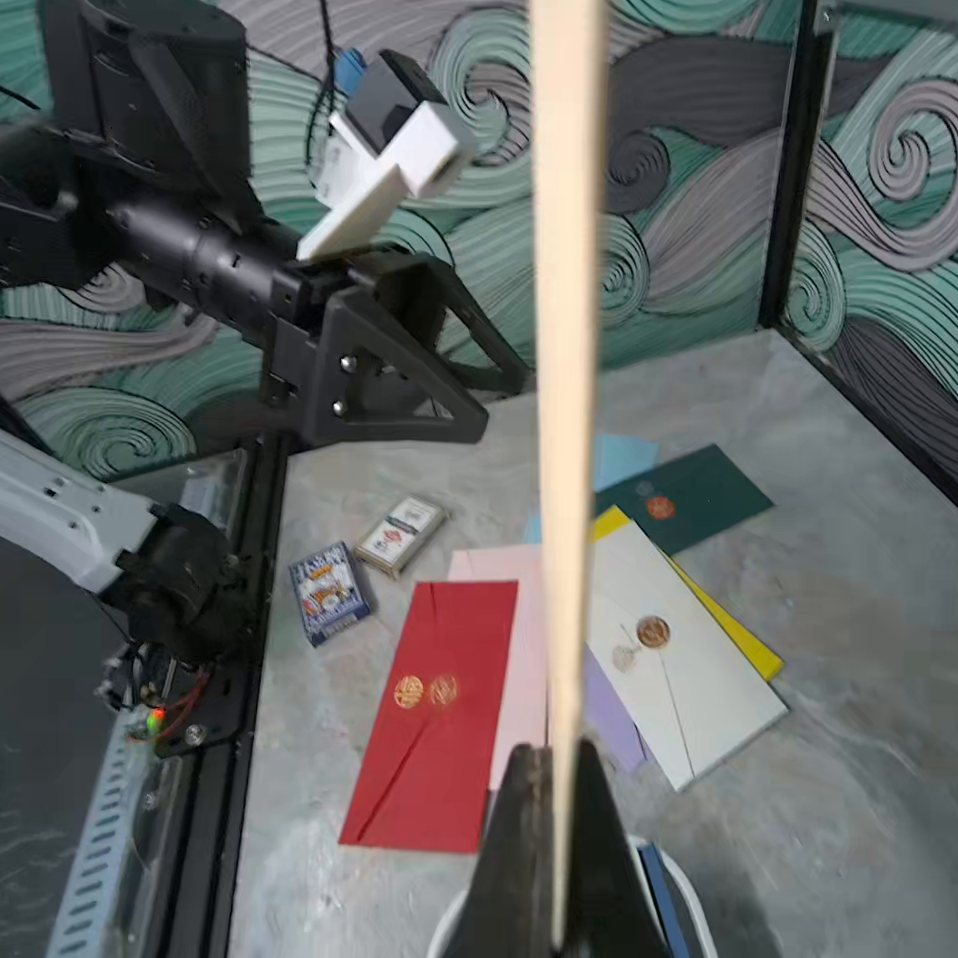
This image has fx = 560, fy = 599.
Q: To grasp the red envelope at (425,761), what opening width is needed?
Options: 104 mm | 55 mm | 29 mm
A: 104 mm
Q: Which is at less depth: the yellow envelope at (609,521) or the red envelope at (425,761)?
Options: the yellow envelope | the red envelope
A: the red envelope
Q: How far apart, point to point, are the white envelope at (693,691) and the red envelope at (425,761)?
Options: 440 mm | 114 mm | 224 mm
A: 224 mm
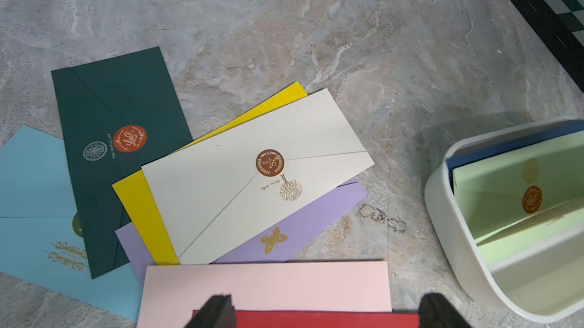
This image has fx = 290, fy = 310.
Q: How far apart, point to point, are the yellow envelope at (132,188) and the light blue envelope at (3,224)?
Options: 70 mm | 144 mm | 101 mm | 207 mm
A: 101 mm
